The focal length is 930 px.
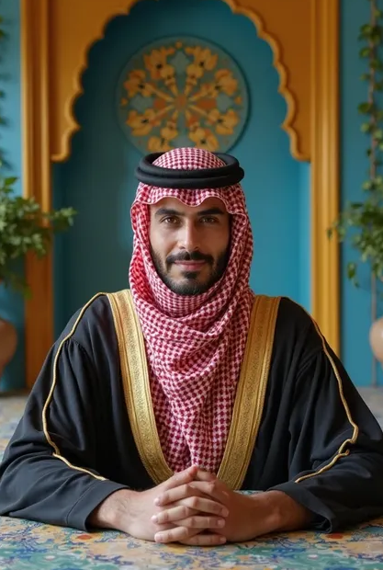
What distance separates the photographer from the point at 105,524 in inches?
69.6

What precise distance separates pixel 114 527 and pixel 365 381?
3.57m

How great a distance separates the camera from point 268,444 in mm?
2063

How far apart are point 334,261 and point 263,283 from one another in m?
0.59

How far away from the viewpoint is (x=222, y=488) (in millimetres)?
1719

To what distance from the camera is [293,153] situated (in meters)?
5.13

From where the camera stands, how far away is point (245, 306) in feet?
6.91

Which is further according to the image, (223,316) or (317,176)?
(317,176)

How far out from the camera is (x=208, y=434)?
2038mm

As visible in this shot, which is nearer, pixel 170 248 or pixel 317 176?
pixel 170 248

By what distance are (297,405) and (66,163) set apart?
3775 mm

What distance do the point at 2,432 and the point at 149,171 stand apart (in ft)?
6.74

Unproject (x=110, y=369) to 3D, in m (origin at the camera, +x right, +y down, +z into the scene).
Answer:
(-0.18, 0.18, 2.03)

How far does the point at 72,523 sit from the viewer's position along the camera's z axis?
177 cm

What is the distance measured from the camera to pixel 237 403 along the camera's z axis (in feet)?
6.69

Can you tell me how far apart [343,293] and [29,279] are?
1727 mm

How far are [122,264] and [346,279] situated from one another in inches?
52.0

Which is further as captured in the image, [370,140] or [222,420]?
[370,140]

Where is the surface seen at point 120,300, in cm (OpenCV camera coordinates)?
(-16, 4, 217)

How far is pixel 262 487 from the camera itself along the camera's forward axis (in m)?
2.09

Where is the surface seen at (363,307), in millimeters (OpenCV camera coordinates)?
(945, 124, 5146)
